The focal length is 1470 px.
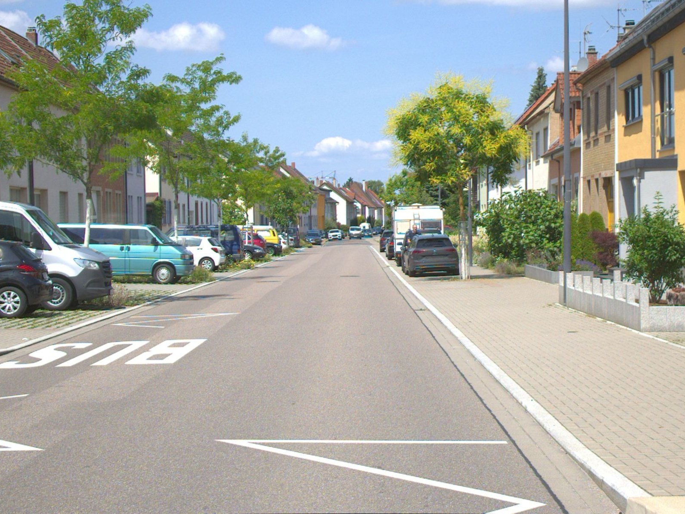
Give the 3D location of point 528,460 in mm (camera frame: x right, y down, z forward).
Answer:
(1273, 1386, 10063)

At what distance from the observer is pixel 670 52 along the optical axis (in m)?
38.3

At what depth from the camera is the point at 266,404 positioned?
1329 cm

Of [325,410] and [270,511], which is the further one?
[325,410]

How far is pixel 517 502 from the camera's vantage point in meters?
8.51

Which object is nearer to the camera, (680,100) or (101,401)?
(101,401)

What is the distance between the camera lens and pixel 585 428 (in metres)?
11.4

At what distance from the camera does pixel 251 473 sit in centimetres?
938

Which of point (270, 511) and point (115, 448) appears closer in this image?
point (270, 511)

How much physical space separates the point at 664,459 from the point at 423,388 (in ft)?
16.5

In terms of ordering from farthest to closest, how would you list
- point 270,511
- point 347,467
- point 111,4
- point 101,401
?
point 111,4 > point 101,401 > point 347,467 > point 270,511

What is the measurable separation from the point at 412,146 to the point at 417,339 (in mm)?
23211

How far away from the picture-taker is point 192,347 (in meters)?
20.0

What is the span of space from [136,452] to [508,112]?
33.9 metres

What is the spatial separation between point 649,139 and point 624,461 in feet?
110

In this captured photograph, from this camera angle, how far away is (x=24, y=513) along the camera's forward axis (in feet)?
26.8

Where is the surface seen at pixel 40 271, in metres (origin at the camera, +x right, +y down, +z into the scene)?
(-5.63, 0.27, 27.38)

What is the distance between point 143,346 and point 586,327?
6.79m

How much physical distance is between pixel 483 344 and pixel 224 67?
30853mm

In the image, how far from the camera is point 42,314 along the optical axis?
28.1 m

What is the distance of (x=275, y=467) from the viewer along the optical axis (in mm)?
9746

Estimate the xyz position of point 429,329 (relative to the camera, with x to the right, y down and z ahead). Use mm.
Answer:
(1383, 1153, 23413)

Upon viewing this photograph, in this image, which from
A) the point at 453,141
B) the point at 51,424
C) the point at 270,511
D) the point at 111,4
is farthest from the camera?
the point at 453,141
